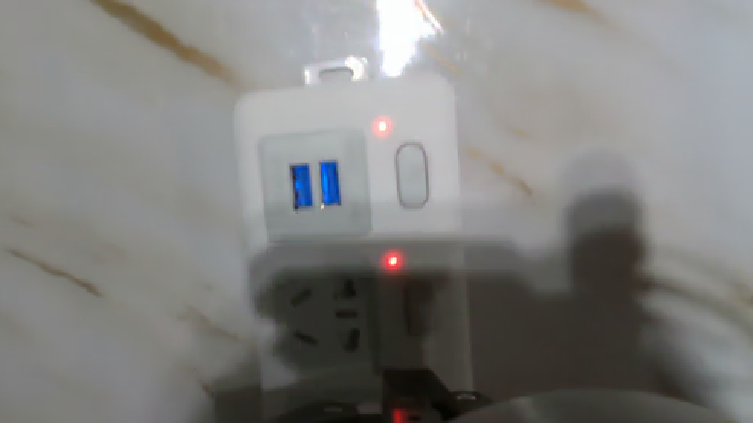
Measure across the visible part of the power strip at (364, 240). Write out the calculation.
Physical size ≈ 6.8 cm
Edges: (248, 252), (458, 231)
Size in the image = sqrt((458 - 248)^2 + (252 - 231)^2) = 211 px
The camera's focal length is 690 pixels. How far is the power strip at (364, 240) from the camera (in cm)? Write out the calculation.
Distance = focal length * physical size / size in the image = 690 * 6.8 / 211 = 22.2 cm
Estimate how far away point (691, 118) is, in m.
0.238
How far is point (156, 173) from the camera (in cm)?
25.1
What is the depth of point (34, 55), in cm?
24.8
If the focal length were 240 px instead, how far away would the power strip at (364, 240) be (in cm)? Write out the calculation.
Distance = focal length * physical size / size in the image = 240 * 6.8 / 211 = 7.7 cm
